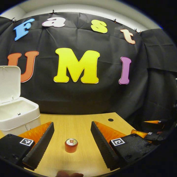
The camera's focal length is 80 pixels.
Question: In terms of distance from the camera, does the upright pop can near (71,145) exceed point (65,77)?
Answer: no

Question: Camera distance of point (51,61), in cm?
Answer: 49.5 cm

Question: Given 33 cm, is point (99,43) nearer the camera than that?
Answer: no

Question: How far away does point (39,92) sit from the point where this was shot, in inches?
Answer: 19.7 in

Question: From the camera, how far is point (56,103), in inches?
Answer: 22.2 in

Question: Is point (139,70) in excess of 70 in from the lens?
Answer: no

